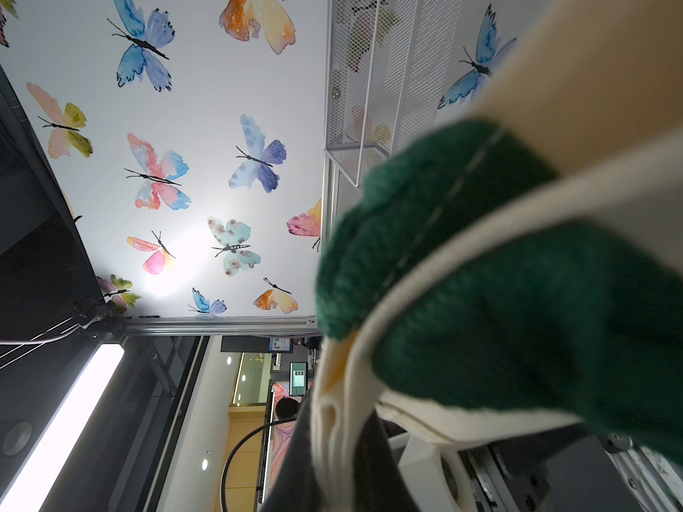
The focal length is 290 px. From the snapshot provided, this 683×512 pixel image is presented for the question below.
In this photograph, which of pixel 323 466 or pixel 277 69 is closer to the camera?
pixel 323 466

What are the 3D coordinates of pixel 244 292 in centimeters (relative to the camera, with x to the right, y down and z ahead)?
(-24.8, 8.7, 72.2)

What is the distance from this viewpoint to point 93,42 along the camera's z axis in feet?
1.416

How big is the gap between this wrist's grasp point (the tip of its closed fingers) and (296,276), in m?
0.618

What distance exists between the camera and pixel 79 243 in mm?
616

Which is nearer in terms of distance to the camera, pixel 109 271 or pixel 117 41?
pixel 117 41

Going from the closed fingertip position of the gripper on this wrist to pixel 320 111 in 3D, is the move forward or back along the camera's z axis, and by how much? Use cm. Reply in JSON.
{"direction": "forward", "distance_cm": 41.3}

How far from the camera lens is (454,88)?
1.628ft

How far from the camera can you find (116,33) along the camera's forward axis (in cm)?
42.8

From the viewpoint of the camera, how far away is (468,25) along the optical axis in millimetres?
444

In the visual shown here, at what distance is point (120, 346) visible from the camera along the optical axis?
0.666 metres

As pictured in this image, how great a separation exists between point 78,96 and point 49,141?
112 mm

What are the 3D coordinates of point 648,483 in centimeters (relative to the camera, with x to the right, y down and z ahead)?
(37.3, 26.0, 36.8)

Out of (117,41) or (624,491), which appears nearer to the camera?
(624,491)

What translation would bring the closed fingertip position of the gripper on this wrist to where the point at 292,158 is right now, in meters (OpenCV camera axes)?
(-0.093, -0.227, 0.459)

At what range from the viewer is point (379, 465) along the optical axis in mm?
66

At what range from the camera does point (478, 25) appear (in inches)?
17.52

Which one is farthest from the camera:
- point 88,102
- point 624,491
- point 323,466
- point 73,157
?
point 73,157

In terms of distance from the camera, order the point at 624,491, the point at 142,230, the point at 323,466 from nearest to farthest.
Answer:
1. the point at 323,466
2. the point at 624,491
3. the point at 142,230

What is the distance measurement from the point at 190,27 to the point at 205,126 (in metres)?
0.138

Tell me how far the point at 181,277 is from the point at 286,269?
0.844 ft

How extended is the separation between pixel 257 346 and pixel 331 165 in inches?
22.38

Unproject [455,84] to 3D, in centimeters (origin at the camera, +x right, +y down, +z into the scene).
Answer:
(19.1, -27.1, 49.4)

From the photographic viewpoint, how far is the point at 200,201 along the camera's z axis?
592mm

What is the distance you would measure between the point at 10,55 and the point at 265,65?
1.336ft

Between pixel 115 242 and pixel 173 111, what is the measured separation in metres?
0.326

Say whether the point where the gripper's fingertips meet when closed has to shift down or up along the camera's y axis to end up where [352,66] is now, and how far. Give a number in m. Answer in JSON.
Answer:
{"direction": "up", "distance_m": 0.311}
